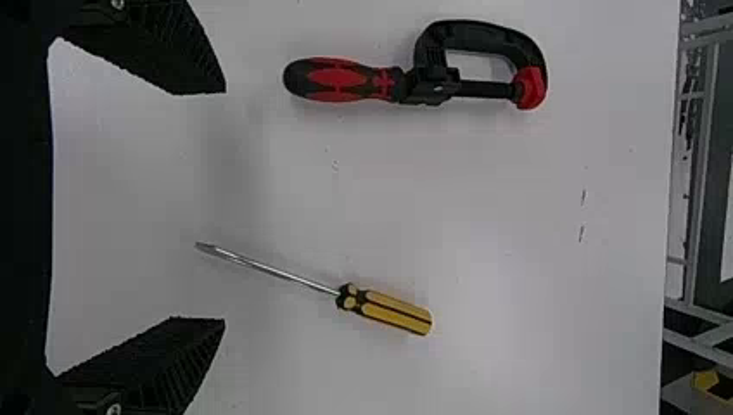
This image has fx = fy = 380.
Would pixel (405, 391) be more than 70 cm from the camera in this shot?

no

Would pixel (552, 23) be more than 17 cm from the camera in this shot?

yes

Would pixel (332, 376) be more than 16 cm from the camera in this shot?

yes

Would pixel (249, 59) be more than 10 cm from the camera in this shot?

yes

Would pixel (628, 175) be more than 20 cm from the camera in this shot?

yes

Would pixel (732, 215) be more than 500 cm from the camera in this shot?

no

